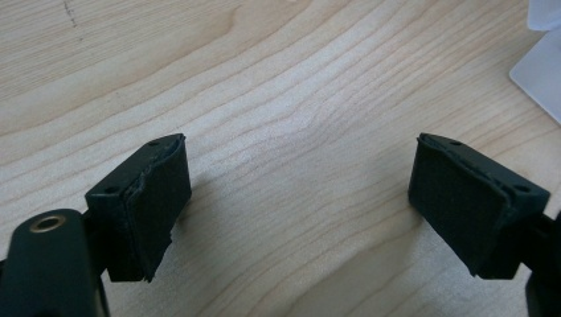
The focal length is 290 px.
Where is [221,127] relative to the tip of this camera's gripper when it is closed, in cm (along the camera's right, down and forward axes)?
(-3.3, -1.4, 0.0)

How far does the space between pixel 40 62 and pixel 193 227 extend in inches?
4.09

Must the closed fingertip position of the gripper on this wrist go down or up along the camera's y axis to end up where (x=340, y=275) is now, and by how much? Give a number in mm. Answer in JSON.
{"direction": "down", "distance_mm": 35}

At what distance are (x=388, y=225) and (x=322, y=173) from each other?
0.028 meters

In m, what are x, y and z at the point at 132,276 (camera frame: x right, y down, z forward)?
(-0.034, 0.027, 0.065)

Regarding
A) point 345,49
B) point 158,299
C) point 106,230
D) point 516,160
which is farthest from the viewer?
point 345,49

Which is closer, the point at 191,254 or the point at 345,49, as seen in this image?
the point at 191,254

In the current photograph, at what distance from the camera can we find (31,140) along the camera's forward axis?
0.356 feet

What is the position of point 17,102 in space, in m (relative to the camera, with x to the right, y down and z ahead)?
(-0.107, -0.023, 0.116)

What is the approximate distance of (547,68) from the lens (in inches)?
4.35

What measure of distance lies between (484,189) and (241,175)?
0.072m

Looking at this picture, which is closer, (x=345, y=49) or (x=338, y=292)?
(x=338, y=292)

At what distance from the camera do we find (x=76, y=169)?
0.341 feet

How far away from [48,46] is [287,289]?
0.146 m

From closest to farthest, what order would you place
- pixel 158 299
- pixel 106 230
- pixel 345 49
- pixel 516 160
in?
pixel 106 230
pixel 158 299
pixel 516 160
pixel 345 49

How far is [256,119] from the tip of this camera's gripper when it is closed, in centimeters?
2.6

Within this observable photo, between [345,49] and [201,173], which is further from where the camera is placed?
[345,49]

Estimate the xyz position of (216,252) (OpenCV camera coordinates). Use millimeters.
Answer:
(-21, 30, 92)

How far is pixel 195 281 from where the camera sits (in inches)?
3.49

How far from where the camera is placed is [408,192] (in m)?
0.101

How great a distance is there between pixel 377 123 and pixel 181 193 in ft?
0.253

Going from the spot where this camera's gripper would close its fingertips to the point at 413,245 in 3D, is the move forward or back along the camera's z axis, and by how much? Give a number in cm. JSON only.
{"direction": "back", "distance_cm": 1.8}

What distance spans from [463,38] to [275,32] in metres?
0.088

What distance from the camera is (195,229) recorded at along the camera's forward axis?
0.095m

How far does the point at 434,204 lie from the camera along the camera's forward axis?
0.079 metres

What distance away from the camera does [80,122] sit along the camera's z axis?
4.41 inches

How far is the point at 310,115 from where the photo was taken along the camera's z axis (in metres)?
0.114
